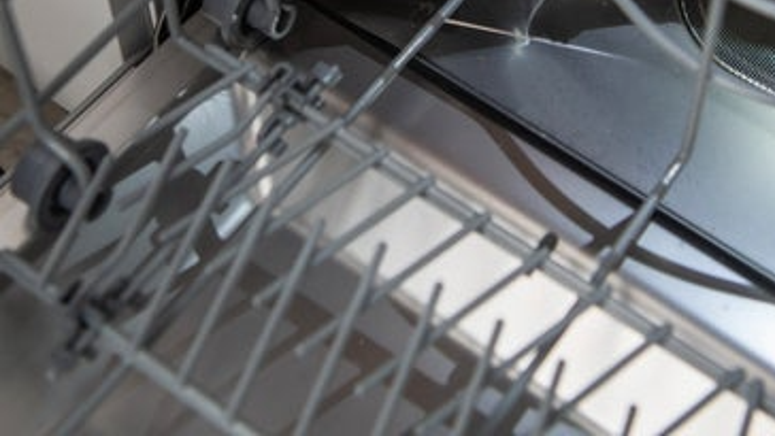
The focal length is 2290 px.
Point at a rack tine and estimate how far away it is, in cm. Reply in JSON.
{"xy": [226, 290], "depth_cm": 89.0}
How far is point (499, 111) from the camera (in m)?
1.027
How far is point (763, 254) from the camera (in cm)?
99.6
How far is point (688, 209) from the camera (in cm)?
100.4
